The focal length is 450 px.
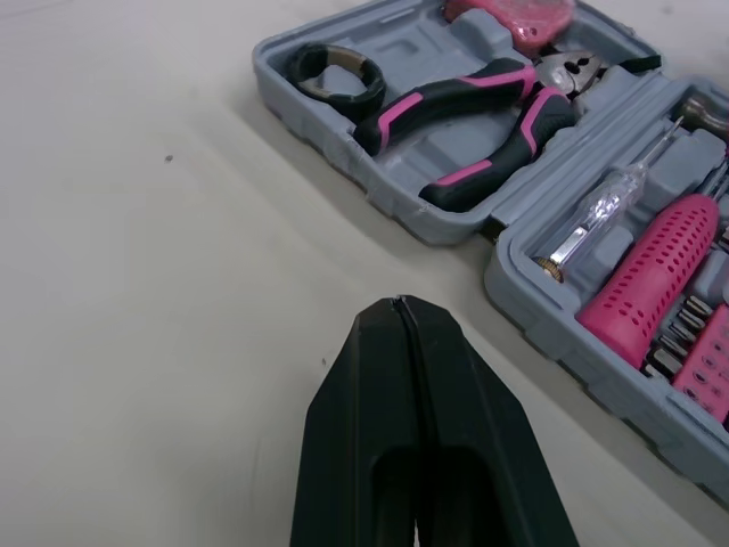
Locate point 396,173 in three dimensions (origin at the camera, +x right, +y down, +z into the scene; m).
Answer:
(0.015, -0.037, 0.166)

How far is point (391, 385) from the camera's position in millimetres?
64

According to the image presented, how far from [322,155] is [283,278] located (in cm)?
5.7

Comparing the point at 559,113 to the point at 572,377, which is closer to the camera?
the point at 572,377

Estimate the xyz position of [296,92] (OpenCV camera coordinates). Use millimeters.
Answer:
(-23, -70, 171)

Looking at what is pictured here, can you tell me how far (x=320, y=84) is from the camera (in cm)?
18.1

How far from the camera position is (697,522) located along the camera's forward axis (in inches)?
4.72

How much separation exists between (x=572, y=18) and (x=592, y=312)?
0.18m

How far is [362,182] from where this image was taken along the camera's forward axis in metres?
0.17

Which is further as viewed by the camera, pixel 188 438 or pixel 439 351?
pixel 188 438

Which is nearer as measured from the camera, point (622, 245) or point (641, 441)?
point (641, 441)

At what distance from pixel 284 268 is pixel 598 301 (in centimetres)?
10.3

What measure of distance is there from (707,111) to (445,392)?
0.23 metres

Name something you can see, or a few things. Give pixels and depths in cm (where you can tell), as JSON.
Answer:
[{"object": "pink-and-black pliers", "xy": [456, 96], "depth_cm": 18.4}, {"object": "pink ribbed handle", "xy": [649, 279], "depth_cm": 14.9}, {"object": "clear-handled tester screwdriver", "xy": [598, 206]}, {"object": "black tape roll", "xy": [297, 62], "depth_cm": 18.3}, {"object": "grey plastic tool case", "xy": [342, 138], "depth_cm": 16.4}]

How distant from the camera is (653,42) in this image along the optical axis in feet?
0.85

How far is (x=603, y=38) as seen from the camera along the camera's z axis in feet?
0.78

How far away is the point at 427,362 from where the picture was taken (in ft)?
0.22

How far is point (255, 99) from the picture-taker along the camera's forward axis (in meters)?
0.18
